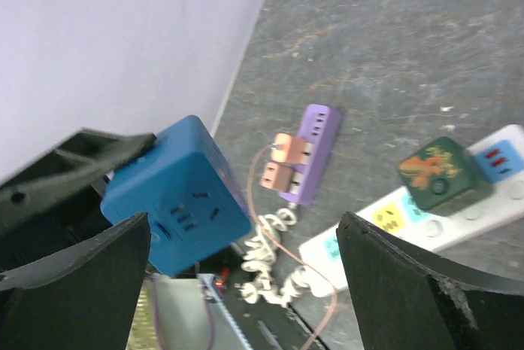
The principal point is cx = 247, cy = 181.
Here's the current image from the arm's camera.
Give the coordinates of the dark green cube plug relative to where the fingertips meet when the gripper is closed, in centimeters, camera axes x right, y down, z forward. 18.0, -1.5, 13.9
Vector, fingertips to the blue cube socket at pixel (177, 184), camera axes x right, y down, z forward, centimeters. -3.3, -1.5, 1.1
How far and in which direction is the white power strip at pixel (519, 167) from the gripper's fingertips? Give it as x, y, z in centimeters using camera axes x right, y down, z forward. 25.3, -3.0, 14.7
